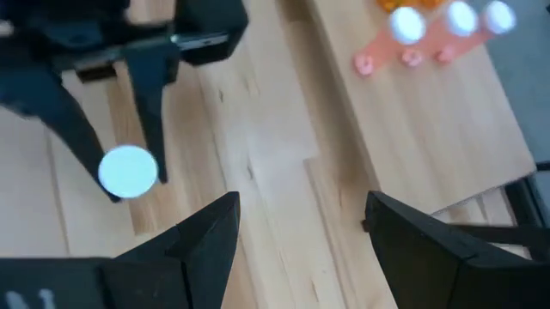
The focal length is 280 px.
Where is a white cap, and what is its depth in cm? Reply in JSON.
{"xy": [129, 168], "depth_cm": 14.0}
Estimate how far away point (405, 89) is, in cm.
27.2
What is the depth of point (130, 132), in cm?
24.0
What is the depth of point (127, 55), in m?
0.149
